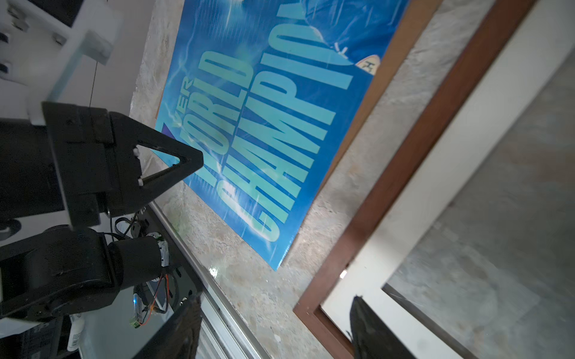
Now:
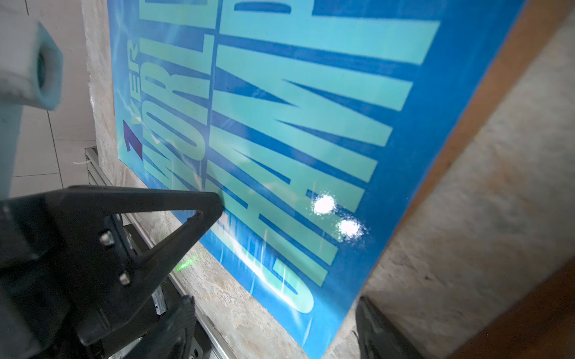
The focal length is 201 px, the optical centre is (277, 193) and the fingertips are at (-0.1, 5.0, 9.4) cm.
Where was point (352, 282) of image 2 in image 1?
[299, 217]
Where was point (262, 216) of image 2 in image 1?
[257, 187]
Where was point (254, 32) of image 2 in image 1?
[268, 96]
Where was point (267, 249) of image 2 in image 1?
[257, 206]
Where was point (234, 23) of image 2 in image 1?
[259, 89]
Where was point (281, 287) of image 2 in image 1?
[262, 228]
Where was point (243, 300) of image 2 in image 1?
[235, 245]
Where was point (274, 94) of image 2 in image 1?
[274, 125]
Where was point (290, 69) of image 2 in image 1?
[283, 116]
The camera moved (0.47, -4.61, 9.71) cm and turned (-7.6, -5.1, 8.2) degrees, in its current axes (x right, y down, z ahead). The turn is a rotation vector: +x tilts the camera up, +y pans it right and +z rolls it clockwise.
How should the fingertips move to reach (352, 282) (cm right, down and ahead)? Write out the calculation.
Match in image 1: (299, 217)
Lens distortion: small
With the camera's turn undone = (299, 217) rotated by (7.6, 5.1, -8.2) degrees = (318, 186)
Parallax in y = 186 - 282 = -96 px
Pixels from centre = 186 - 193 = -7 px
Depth = (focal length * move down - pixels from centre * move ahead) / parallax = (201 * (-4.61) - (-7) * 9.71) / (-96) = (-926.61 - (-67.97)) / (-96) = -858.64 / (-96) = 8.9 cm
Right of the camera: about 3.3 cm
Down from the camera: about 3.7 cm
From the fingertips = (right, down, depth) - fingertips = (3.3, 3.7, 8.9) - (-0.1, 5.0, 9.4) = (3.4, -1.3, -0.5) cm
Between the fingers? maybe
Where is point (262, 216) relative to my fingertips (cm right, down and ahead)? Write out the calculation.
Match in image 1: (257, 187)
Lens distortion: small
With the camera's turn undone = (257, 187) rotated by (7.6, 5.1, -8.2) degrees = (272, 162)
Parallax in y = 162 - 216 = -54 px
Pixels from centre = 162 - 193 = -31 px
Depth = (focal length * move down - pixels from centre * move ahead) / parallax = (201 * (-4.61) - (-31) * 9.71) / (-54) = (-926.61 - (-301.01)) / (-54) = -625.6 / (-54) = 11.6 cm
Right of the camera = (x - centre x) * depth / focal length = (262 - 277) * 11.6 / 201 = -0.9 cm
Down from the camera = (y - centre y) * depth / focal length = (216 - 193) * 11.6 / 201 = 1.3 cm
From the fingertips = (right, down, depth) - fingertips = (-0.9, 1.3, 11.6) - (-0.1, 5.0, 9.4) = (-0.8, -3.7, 2.2) cm
Between the fingers? no
